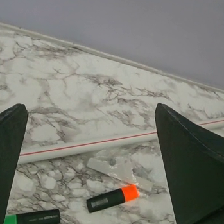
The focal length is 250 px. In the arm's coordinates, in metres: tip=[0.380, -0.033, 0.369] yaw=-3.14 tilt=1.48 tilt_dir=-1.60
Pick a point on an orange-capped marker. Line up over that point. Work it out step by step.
Orange-capped marker: at (113, 198)
Spot straight below the gripper: (21, 201)
Gap right in the image ≈ 0.168 m
Gap up in the image ≈ 0.012 m
Image right, in the arm's axes = (cos(yaw), sin(yaw)) = (cos(-3.14), sin(-3.14)) = (-1.000, -0.002)
Image up, in the arm's axes = (-sin(yaw), cos(yaw)) = (0.002, -1.000)
Move = gap right × image right + gap up × image up = 0.168 × (-1.000, -0.002) + 0.012 × (0.002, -1.000) = (-0.168, -0.012) m
New position = tip + move = (0.380, -0.033) + (-0.168, -0.012) = (0.212, -0.045) m
Distance to move = √((-0.168)² + (-0.012)²) = 0.168 m
Lined up before moving (within 0.02 m)? 0.168 ≥ 0.02, so no
